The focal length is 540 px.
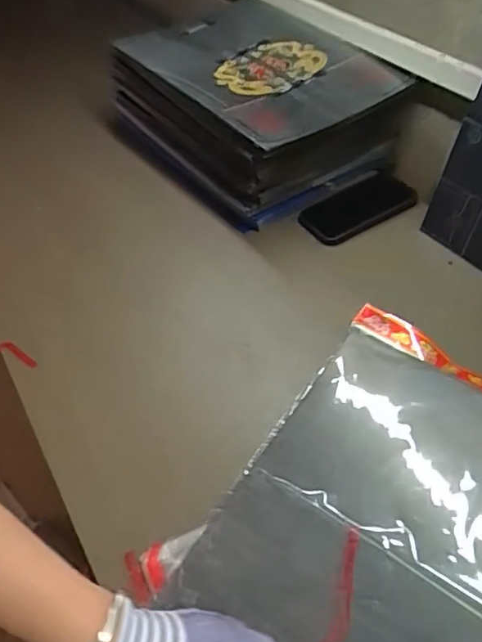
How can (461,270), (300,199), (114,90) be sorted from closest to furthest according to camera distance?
(461,270), (300,199), (114,90)

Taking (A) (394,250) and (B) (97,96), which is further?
(B) (97,96)

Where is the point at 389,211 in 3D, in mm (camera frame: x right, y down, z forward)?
(205, -152, 752)

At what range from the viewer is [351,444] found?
20.15 inches

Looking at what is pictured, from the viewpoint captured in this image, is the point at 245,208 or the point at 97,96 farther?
the point at 97,96

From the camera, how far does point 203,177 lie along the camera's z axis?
806 millimetres

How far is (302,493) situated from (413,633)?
0.133 meters

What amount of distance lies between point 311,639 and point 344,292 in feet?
1.244

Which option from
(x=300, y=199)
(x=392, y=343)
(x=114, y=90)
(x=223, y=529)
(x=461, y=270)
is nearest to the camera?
(x=223, y=529)

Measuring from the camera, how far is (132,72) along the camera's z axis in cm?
87.3

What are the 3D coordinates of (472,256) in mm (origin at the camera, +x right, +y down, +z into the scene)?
(294, -82, 692)

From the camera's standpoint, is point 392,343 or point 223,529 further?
point 392,343

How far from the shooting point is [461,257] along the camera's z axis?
70.1cm

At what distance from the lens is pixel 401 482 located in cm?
47.6

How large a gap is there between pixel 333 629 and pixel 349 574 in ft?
0.138

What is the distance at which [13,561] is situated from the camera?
323 mm

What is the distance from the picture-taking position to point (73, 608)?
329 mm

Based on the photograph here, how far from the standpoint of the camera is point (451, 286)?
0.690 meters

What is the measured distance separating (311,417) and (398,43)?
1.874 feet

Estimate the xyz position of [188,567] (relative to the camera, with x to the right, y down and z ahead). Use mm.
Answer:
(-46, 215, 470)

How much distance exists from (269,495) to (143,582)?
0.435 feet

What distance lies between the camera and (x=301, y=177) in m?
0.749

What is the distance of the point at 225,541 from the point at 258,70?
64.2 cm
